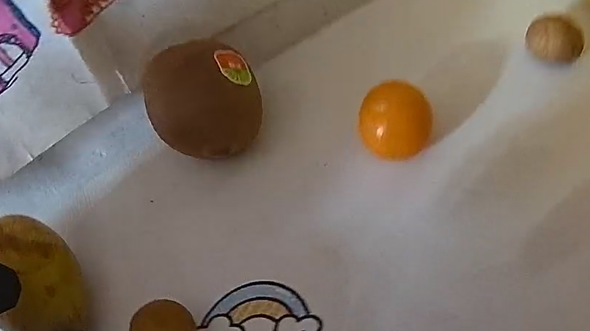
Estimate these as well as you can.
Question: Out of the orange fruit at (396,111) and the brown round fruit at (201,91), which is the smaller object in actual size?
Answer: the orange fruit

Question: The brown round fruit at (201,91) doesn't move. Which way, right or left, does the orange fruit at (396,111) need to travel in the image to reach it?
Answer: left

